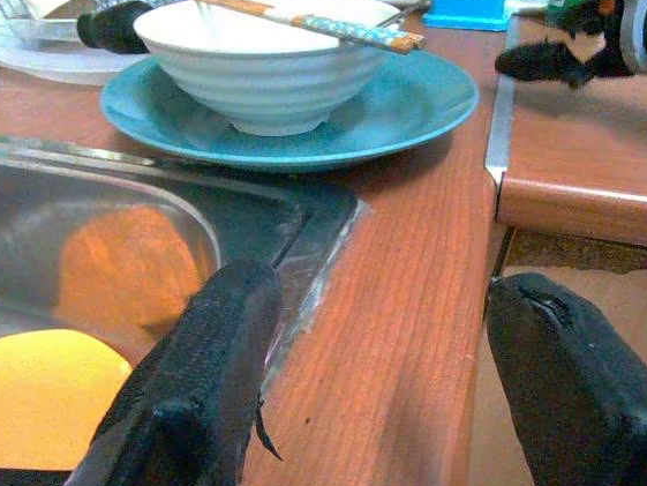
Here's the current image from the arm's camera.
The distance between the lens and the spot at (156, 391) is 6.1 cm.
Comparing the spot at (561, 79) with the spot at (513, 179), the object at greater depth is the spot at (561, 79).
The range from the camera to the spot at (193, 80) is 24.9 cm.
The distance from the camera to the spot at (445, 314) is 18.9 cm.
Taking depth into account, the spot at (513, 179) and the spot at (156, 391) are 26.9 cm apart.
